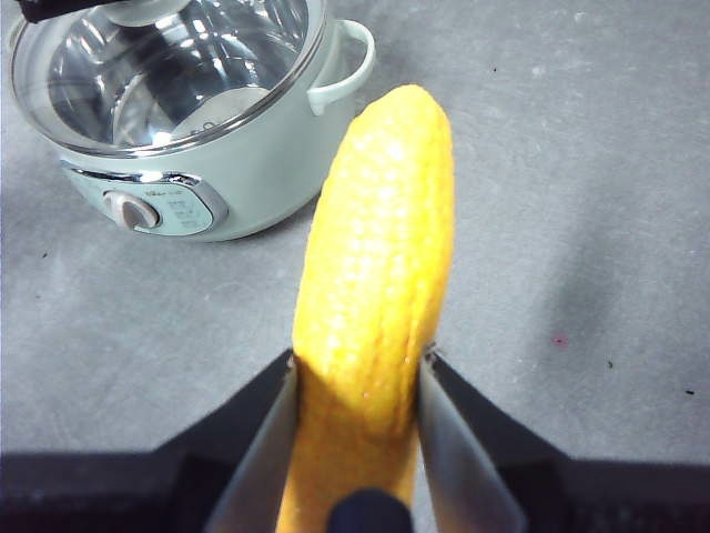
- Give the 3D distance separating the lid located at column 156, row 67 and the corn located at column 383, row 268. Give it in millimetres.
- About 442 millimetres.
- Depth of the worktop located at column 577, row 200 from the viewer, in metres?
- About 0.420 metres.
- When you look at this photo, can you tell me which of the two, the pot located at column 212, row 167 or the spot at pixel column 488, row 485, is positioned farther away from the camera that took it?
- The pot located at column 212, row 167.
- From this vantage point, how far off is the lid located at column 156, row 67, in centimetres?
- About 46.4 centimetres.
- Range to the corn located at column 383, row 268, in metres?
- About 0.112 metres.
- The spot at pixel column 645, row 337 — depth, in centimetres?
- About 36.7 centimetres.
